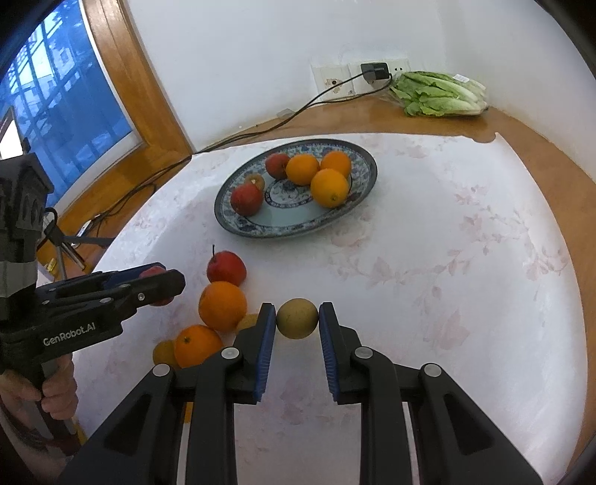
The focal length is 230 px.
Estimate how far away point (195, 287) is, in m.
0.194
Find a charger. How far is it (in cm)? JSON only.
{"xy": [374, 69], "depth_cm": 35.9}
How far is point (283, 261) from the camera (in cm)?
18.7
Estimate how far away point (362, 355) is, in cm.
7.4
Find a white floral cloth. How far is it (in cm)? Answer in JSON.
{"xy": [447, 261], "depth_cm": 14.3}
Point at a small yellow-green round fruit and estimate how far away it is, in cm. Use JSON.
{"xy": [297, 318], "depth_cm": 11.8}
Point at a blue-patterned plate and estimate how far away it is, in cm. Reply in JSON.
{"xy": [367, 166], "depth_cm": 21.8}
